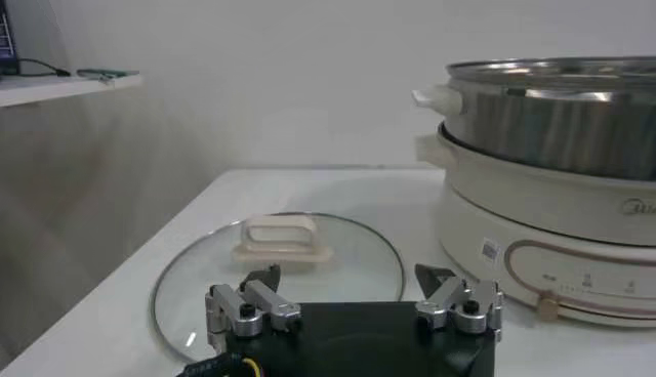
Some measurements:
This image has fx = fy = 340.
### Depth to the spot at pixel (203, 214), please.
55.3 cm.

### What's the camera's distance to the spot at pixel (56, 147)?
76.0 cm.

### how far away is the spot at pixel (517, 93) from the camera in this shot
27.5 cm.

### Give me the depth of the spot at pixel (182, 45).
65.5 cm.

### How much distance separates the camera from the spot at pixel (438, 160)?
36.9 cm.

